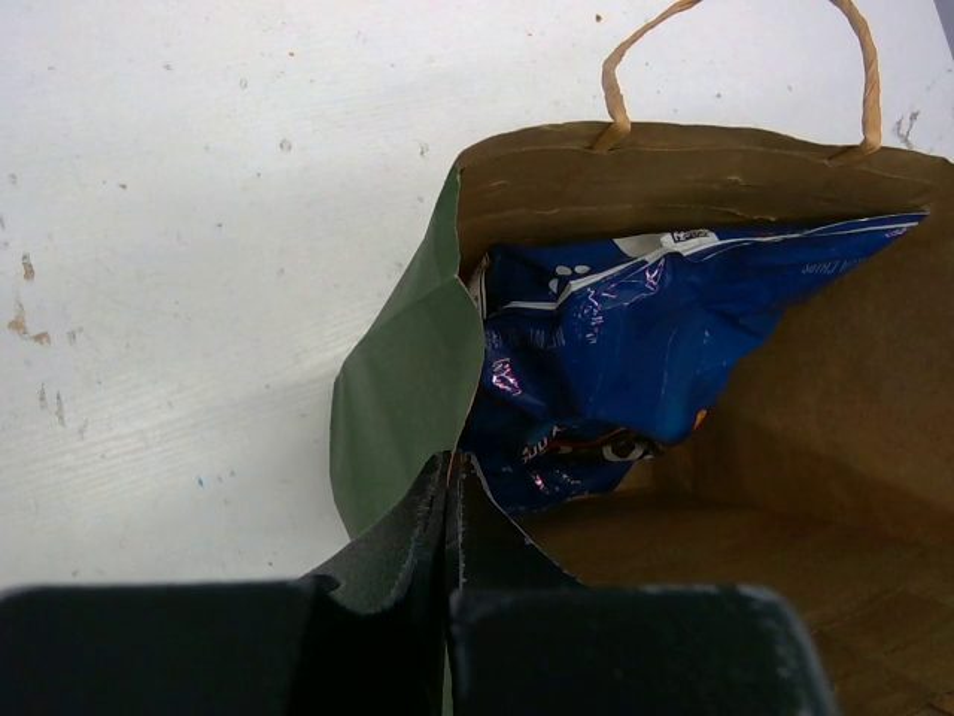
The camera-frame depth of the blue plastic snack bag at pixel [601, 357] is 192 millimetres.
